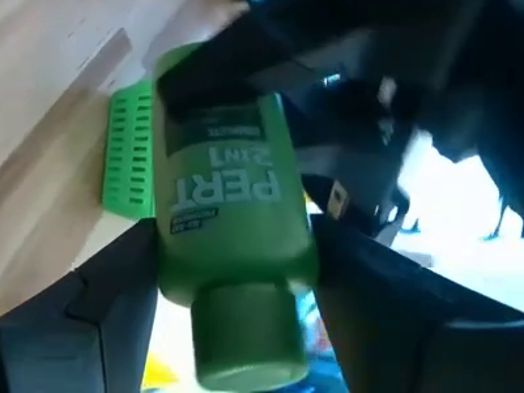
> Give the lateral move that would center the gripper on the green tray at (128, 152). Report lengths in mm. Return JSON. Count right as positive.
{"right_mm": -59}
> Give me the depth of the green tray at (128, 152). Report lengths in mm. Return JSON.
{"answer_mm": 287}
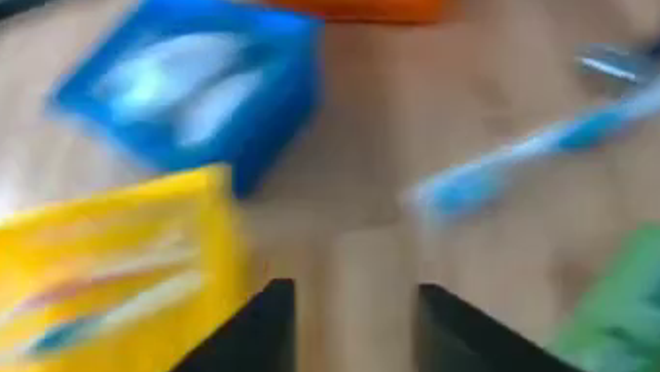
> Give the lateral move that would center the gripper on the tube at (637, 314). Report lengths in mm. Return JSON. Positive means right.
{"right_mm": 116}
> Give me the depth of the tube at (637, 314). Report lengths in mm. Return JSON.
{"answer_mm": 233}
